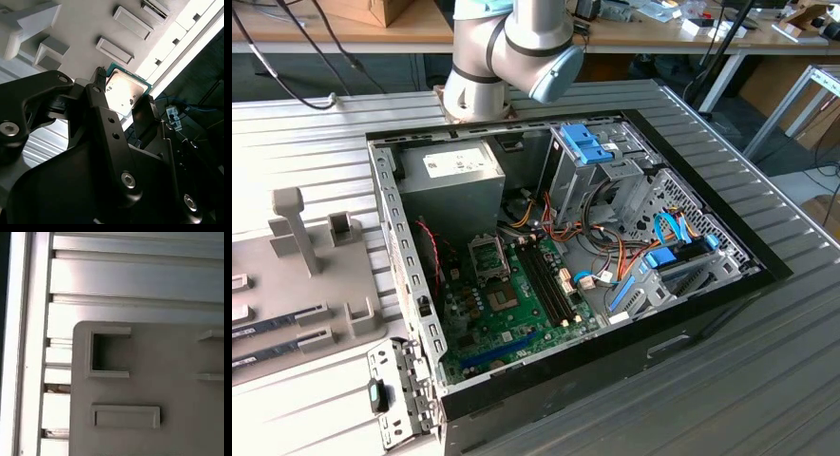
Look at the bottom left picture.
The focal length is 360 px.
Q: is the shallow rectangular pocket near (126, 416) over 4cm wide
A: No.
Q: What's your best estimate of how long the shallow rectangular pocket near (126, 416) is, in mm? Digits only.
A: 56
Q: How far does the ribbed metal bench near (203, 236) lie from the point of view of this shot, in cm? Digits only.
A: 32.4
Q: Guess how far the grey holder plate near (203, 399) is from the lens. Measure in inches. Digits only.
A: 12.1
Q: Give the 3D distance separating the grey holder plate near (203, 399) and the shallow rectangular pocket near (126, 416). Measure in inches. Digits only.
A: 2.7
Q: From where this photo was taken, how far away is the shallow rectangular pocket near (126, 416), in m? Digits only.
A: 0.298
